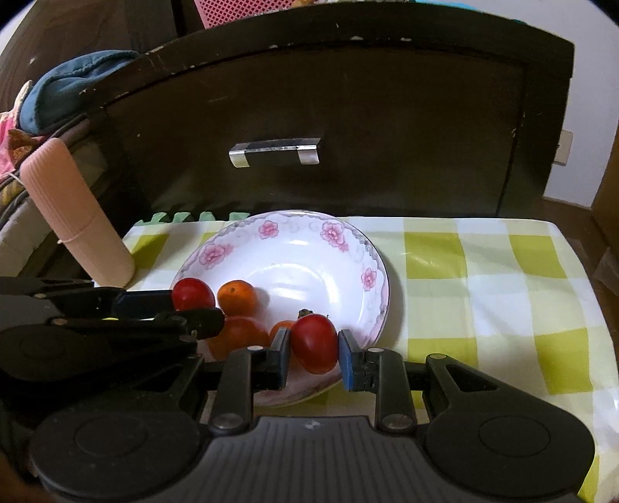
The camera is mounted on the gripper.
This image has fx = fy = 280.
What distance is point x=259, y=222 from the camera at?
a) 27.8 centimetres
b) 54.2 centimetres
a) 27.8 centimetres
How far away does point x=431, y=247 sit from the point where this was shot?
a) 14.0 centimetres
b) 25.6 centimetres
b) 25.6 centimetres
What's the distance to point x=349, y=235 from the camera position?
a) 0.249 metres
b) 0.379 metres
a) 0.249 metres
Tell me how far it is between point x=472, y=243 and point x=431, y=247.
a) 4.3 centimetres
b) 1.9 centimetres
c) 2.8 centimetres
a) 4.3 centimetres
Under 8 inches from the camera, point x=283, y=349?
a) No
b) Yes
b) Yes
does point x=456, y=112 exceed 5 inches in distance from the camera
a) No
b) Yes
b) Yes
